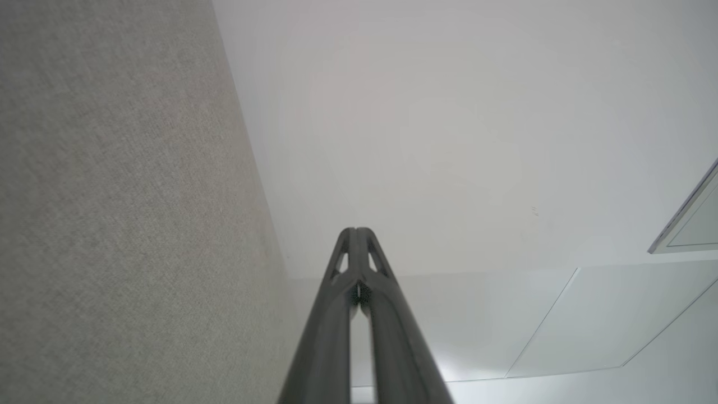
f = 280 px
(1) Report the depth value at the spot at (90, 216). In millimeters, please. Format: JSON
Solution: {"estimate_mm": 151}
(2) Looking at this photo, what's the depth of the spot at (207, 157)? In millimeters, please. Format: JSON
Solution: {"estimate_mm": 278}
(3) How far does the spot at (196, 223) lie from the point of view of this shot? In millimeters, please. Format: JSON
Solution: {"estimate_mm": 251}
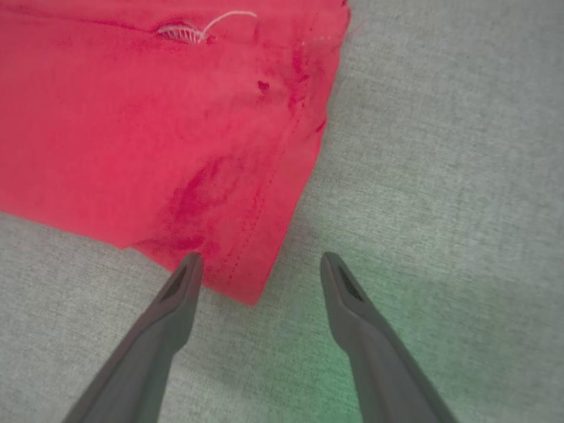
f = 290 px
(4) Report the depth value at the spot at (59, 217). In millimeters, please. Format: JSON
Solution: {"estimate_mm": 118}
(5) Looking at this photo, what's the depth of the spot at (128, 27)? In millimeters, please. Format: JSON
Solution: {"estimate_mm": 124}
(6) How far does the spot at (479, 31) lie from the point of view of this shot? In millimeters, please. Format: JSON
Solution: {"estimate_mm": 144}
